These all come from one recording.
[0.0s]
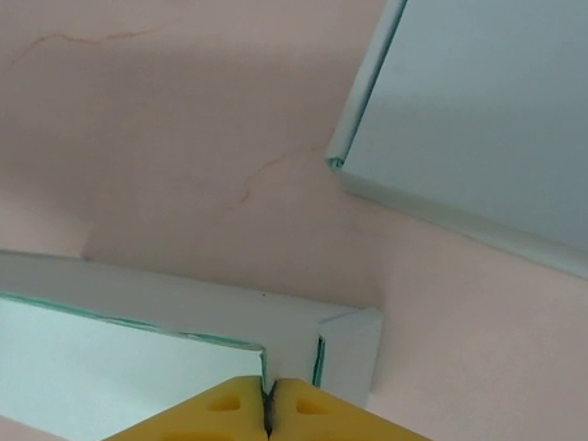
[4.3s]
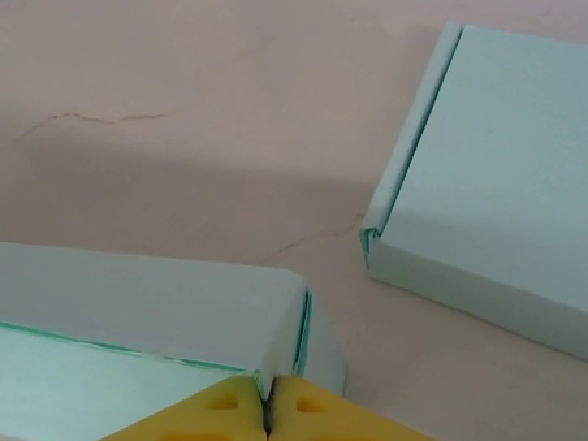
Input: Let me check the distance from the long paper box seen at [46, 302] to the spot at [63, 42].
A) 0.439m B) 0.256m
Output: B
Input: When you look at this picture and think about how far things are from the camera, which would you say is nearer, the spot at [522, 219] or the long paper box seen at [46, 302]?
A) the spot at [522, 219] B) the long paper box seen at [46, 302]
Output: B
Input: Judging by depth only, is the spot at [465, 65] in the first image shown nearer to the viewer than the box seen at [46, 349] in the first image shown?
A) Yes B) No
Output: B
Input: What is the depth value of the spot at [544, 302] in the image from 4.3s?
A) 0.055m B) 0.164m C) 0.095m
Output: B
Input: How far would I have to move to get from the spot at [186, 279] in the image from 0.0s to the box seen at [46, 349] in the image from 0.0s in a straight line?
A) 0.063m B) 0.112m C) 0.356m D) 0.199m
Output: B
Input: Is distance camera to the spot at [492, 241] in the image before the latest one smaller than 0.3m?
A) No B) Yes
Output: B
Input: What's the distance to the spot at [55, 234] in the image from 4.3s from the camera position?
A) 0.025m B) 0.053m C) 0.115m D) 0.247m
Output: D
